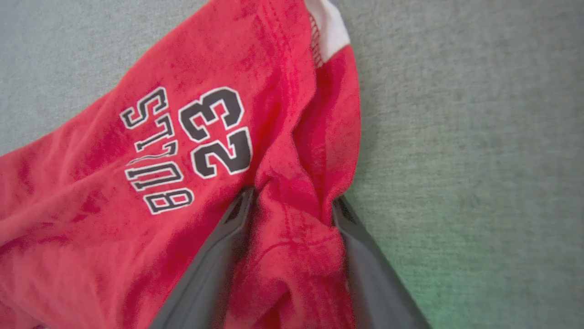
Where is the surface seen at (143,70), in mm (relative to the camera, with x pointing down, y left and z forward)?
(-45, 71, 107)

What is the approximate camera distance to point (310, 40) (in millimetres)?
91

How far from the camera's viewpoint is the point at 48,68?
16.5 cm

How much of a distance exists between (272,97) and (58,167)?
15.3 cm

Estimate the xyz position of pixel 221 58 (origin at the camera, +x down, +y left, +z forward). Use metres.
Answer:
(-0.047, 0.031, 0.100)

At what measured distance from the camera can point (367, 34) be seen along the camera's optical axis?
0.09m

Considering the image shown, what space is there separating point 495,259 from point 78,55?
26.0cm

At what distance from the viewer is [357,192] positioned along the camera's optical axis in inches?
3.60

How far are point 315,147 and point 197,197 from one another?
5.9cm

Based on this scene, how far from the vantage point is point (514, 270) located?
76mm

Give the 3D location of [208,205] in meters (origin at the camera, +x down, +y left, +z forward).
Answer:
(0.019, 0.036, 0.100)

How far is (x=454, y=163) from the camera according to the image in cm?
8.1

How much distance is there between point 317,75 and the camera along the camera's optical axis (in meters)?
0.09

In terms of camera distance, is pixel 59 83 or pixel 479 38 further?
pixel 59 83

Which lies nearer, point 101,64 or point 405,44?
point 405,44

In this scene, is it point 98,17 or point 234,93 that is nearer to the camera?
point 234,93

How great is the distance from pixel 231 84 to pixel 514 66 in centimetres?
10.8

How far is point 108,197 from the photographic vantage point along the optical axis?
0.12 metres

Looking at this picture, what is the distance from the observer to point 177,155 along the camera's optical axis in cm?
10.7

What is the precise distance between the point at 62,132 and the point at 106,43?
6.5cm

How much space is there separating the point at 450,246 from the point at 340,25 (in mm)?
95
